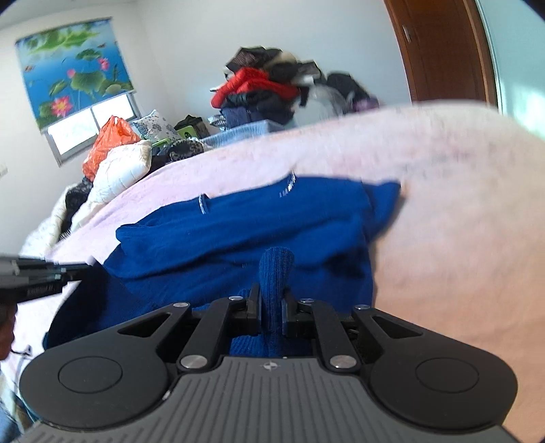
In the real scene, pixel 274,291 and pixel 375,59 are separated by 2.424 m, point to point.
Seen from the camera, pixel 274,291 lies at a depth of 0.118 m.
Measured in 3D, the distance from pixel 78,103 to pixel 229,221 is 2.560 m.
